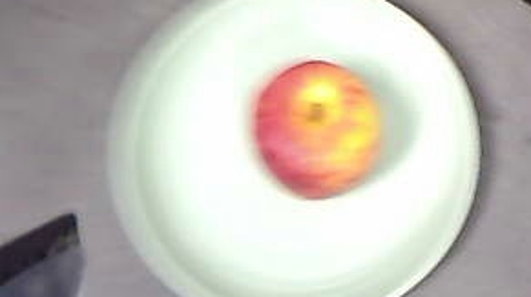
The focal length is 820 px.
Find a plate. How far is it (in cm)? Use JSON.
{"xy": [187, 174], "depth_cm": 46.9}
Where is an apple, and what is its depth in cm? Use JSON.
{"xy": [316, 128], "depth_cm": 41.2}
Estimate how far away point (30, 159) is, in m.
0.481
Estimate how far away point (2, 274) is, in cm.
8.8
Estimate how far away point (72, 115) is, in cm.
48.9
